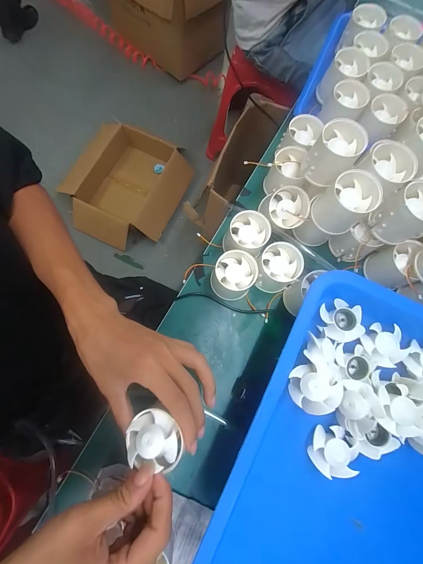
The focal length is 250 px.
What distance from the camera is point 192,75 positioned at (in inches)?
53.96

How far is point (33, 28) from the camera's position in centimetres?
138.3

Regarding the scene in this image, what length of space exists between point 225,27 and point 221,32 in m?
0.021

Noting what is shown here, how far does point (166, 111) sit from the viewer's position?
4.636 ft

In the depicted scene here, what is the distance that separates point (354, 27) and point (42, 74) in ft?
5.301

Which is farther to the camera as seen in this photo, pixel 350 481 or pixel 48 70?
pixel 48 70

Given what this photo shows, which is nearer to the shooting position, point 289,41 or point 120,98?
point 289,41

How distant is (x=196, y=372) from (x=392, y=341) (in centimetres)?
20.2

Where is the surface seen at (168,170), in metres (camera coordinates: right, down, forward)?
(-0.214, -0.510, 1.184)

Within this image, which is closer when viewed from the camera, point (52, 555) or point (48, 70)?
point (52, 555)

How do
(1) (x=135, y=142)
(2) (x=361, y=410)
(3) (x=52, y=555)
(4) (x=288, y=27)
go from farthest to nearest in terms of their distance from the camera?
(1) (x=135, y=142) → (4) (x=288, y=27) → (2) (x=361, y=410) → (3) (x=52, y=555)

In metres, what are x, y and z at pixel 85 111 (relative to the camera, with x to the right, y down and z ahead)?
(-0.722, -0.952, 1.413)

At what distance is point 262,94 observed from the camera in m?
0.942

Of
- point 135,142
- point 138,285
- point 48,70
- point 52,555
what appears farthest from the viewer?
point 48,70

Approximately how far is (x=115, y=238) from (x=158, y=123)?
804mm

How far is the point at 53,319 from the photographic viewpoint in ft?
1.266

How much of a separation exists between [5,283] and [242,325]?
1.142ft

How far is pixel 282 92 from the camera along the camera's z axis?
0.911 m

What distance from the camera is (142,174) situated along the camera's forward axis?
46.96 inches

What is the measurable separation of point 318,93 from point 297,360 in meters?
0.433

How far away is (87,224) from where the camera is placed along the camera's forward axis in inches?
40.89

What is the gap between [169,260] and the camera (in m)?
1.123

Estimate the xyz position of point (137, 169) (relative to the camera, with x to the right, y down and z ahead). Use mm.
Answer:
(-359, -523, 1190)
